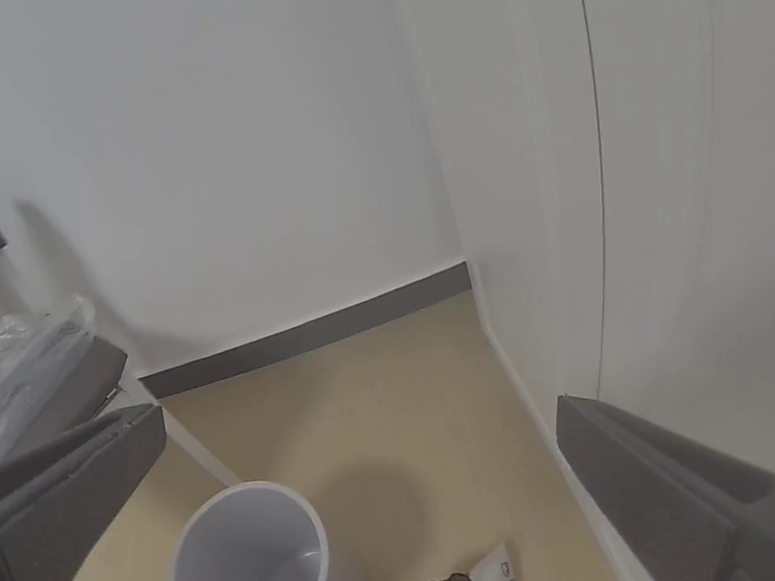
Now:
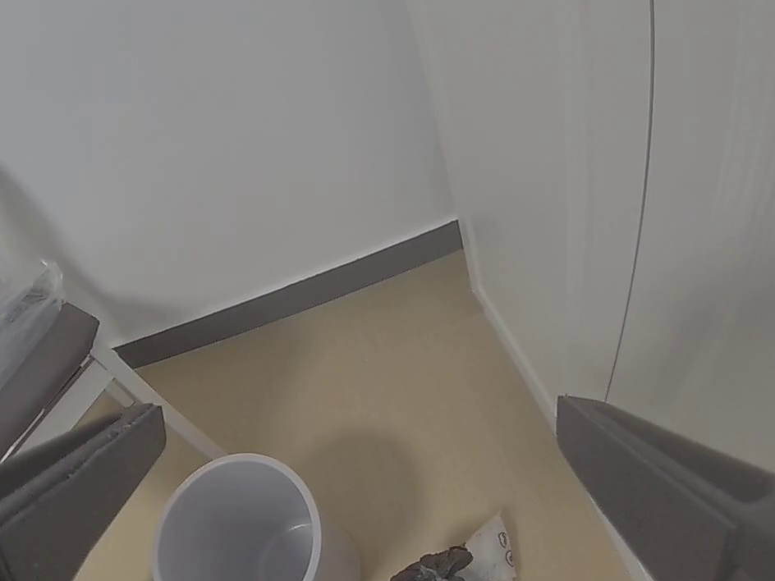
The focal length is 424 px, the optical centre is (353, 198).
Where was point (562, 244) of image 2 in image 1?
[548, 291]
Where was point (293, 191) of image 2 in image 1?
[311, 234]
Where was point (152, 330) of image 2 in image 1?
[176, 362]
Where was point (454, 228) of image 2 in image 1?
[462, 269]
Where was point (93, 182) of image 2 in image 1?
[122, 223]
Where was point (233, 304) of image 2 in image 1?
[253, 339]
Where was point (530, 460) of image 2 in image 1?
[535, 494]
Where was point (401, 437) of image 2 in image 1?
[412, 470]
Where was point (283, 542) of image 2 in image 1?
[294, 567]
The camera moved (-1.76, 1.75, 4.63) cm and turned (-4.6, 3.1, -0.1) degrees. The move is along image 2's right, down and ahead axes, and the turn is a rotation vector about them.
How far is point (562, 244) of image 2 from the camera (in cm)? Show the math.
Same point in image 1: (548, 291)
Lens distortion: too large to triangulate
Estimated depth ≈ 34.1 cm
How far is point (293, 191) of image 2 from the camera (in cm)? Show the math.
Same point in image 1: (311, 234)
Lens distortion: small
With the camera's turn undone = (311, 234) rotated by (4.6, -3.1, 0.1) degrees = (288, 200)
Parallax in y = 200 − 191 = 9 px, too small to triangulate
Estimated depth ≈ 86.3 cm
